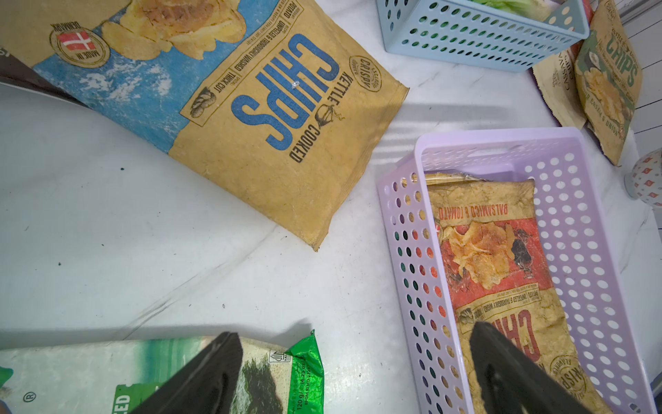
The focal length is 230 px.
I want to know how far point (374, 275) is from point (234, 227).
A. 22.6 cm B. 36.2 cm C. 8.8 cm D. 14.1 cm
D
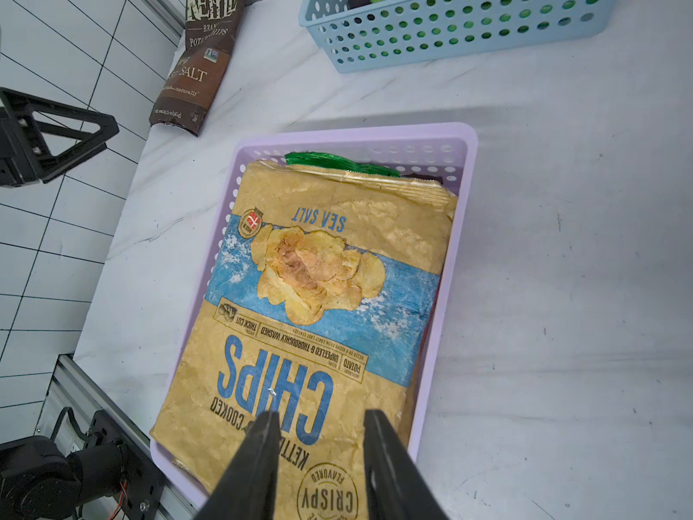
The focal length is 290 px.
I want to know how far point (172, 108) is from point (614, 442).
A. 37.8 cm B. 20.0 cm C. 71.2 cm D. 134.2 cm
C
